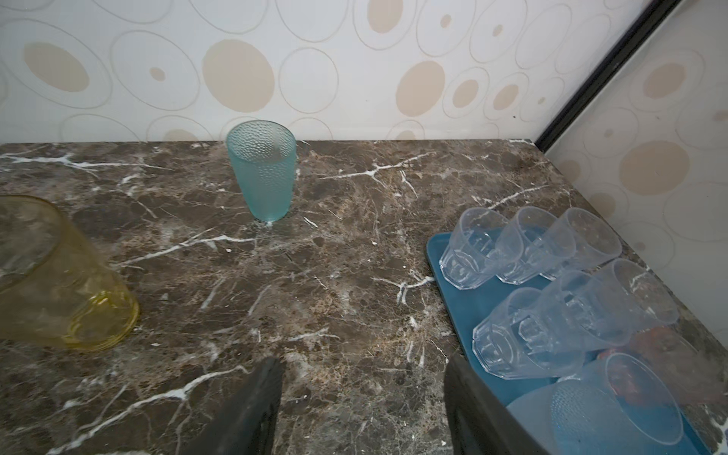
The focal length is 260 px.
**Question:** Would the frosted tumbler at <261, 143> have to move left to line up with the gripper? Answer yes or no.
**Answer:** No.

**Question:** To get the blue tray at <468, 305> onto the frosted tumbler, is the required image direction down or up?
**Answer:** Up.

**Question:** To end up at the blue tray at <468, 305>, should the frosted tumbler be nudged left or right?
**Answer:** Right.

